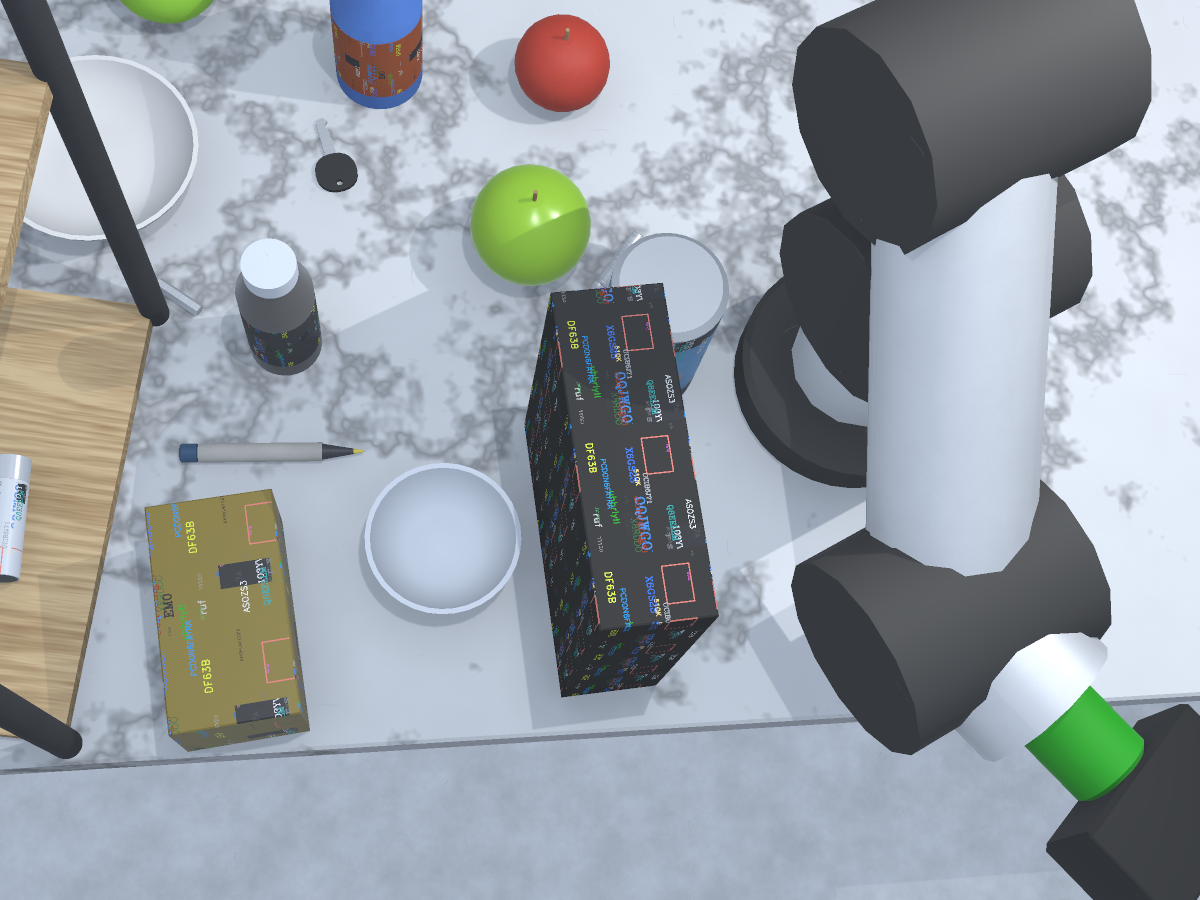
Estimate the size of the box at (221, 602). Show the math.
True size ≈ 13.4 cm
Opposite edges: (208, 498), (240, 742)
Apparent size = √((240 − 208)² + (742 − 498)²) = 246 px
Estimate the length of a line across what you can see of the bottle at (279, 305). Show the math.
True size ≈ 4.2 cm
Opposite edges: (241, 315), (315, 297)
Apparent size = √((315 − 241)² + (315 − 297)²) = 76 px
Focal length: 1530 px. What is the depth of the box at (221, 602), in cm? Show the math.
Depth = focal length × true size ÷ apparent size = 1530 × 13.4 ÷ 246 = 83.3 cm
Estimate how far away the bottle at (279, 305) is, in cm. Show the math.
Depth = focal length × true size ÷ apparent size = 1530 × 4.2 ÷ 76 = 84.6 cm
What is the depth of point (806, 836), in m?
1.81
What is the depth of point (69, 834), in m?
1.72
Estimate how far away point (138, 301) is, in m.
0.90
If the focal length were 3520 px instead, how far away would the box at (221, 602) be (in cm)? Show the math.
Depth = focal length × true size ÷ apparent size = 3520 × 13.4 ÷ 246 = 191.7 cm
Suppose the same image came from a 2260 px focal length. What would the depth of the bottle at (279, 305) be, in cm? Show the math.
Depth = focal length × true size ÷ apparent size = 2260 × 4.2 ÷ 76 = 124.9 cm
